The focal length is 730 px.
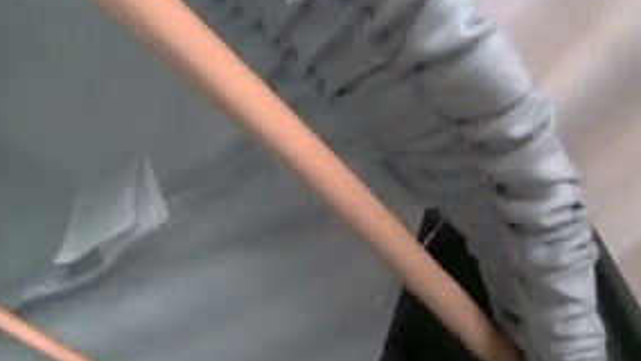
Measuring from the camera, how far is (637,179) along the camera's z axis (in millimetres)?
1013

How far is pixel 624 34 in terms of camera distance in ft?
3.212

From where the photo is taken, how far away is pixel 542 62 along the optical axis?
1.070m

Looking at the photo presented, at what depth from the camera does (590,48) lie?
1018 mm

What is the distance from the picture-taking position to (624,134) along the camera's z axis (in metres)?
1.013
